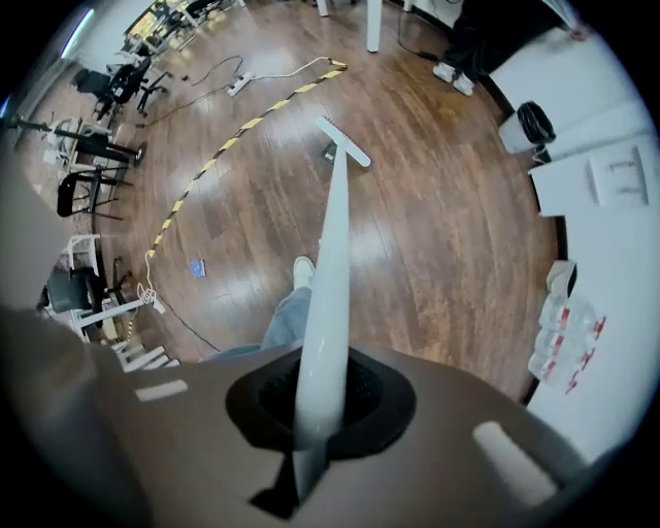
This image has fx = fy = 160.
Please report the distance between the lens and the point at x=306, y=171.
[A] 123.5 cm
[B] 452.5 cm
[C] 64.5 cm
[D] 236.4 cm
C
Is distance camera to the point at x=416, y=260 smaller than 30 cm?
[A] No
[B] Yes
A
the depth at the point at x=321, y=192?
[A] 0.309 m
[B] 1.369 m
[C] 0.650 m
C
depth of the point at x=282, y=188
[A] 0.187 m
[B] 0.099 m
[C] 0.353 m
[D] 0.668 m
D
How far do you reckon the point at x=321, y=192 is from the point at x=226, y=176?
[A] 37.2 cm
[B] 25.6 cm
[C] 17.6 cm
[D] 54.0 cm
D
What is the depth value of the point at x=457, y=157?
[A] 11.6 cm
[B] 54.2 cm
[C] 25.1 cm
B
